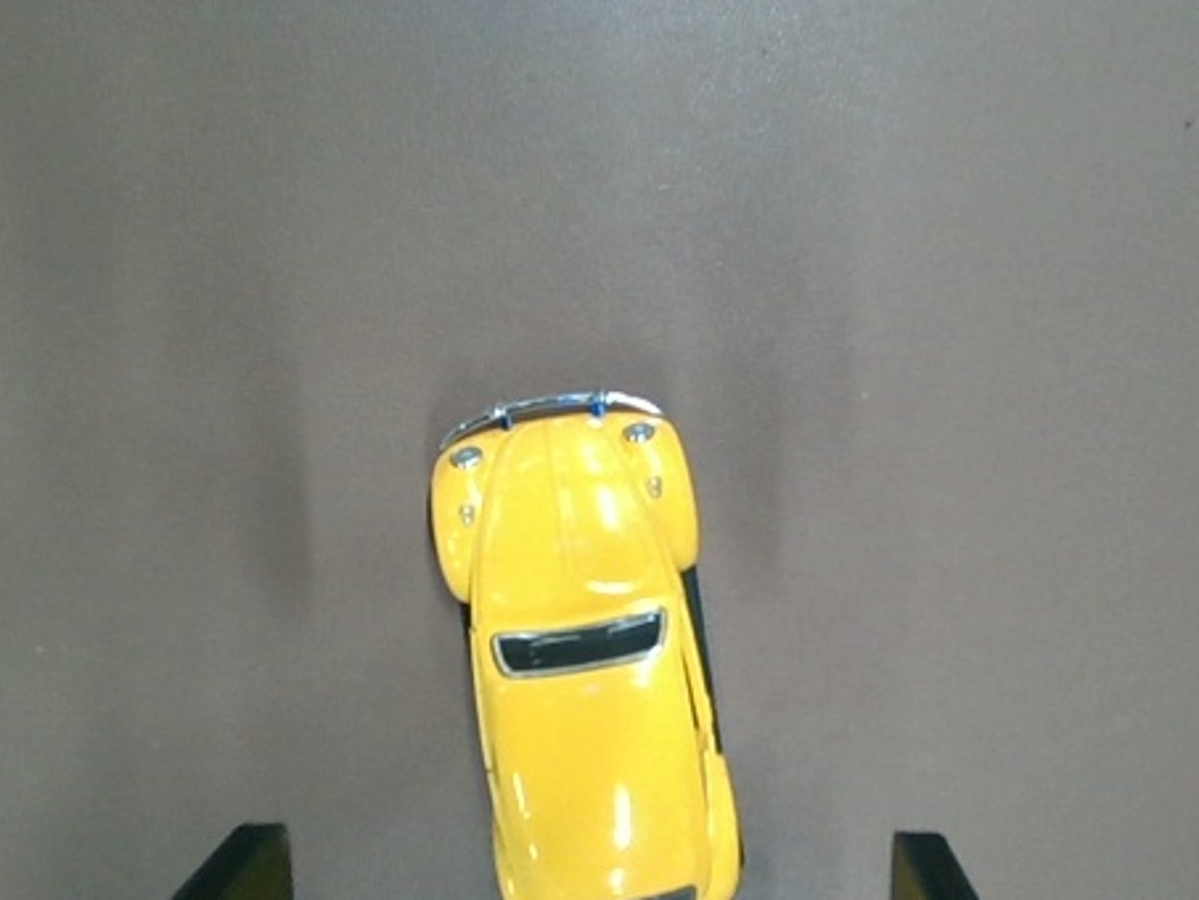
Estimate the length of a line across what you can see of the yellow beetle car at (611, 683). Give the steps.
Actual span ~ 4.1 cm
Opposite edges: (478, 703), (709, 670)
Apparent span = sqrt((709 - 478)**2 + (703 - 670)**2) = 233 px
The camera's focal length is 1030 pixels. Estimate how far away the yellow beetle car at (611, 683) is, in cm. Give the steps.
Depth = focal length * actual span / apparent span = 1030 * 4.1 / 233 = 18.1 cm
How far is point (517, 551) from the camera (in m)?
0.17
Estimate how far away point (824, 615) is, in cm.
20.8
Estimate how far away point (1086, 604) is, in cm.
21.3
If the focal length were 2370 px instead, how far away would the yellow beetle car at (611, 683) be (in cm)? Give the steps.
Depth = focal length * actual span / apparent span = 2370 * 4.1 / 233 = 41.7 cm
